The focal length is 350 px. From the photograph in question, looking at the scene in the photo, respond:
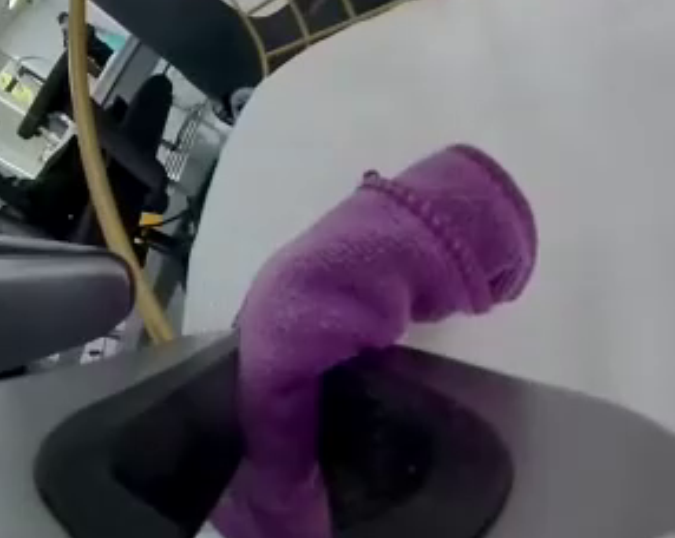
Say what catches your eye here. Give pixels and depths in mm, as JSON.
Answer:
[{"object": "cloth", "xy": [407, 251], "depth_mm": 85}]

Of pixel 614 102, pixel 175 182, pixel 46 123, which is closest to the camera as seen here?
pixel 614 102

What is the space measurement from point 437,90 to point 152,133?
0.623m

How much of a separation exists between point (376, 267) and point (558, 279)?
7.7 cm

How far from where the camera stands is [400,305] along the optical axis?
90mm

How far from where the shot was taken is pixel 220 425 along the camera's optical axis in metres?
0.090

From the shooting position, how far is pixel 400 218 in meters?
0.085

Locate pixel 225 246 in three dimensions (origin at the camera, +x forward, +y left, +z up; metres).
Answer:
(0.199, 0.064, 0.011)

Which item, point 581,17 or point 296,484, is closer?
point 296,484

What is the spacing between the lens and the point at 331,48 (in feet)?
0.709

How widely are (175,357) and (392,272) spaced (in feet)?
0.190

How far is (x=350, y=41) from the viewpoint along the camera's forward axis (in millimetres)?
212

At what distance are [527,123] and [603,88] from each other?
0.036 metres

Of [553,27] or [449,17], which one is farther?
[449,17]

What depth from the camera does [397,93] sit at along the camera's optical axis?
0.184m

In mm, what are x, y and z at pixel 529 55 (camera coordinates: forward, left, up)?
(145, -99, 97)

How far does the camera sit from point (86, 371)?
0.069 metres

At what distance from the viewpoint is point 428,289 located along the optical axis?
90 mm
